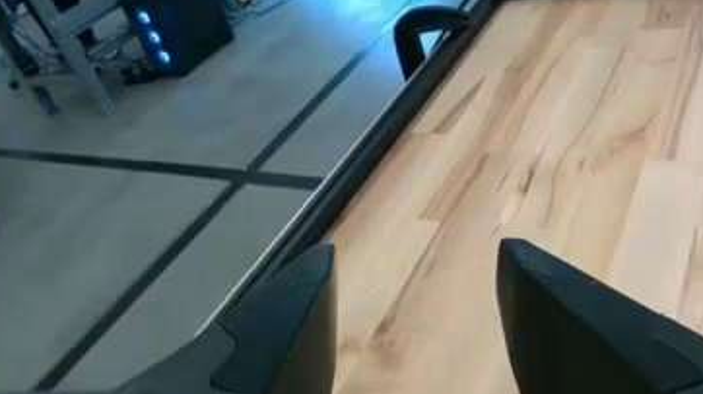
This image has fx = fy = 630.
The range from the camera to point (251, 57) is 134.3 in.
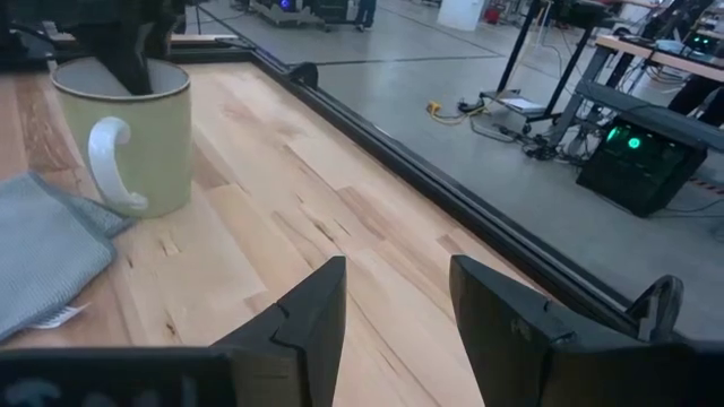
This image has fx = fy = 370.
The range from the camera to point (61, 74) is 10.8 in.
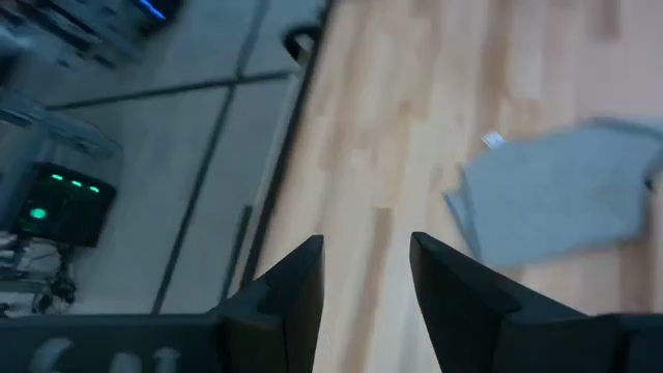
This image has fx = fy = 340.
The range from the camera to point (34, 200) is 84.5 in.
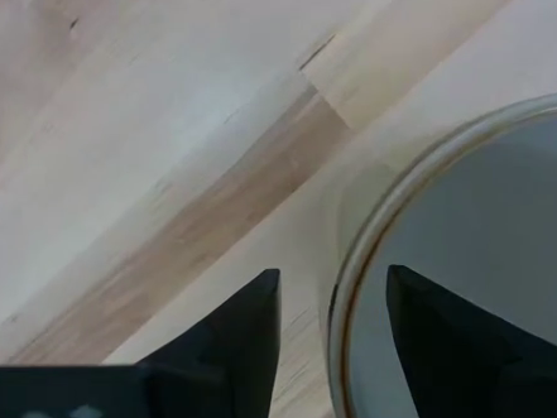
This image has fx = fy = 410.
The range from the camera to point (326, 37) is 7.1 in.
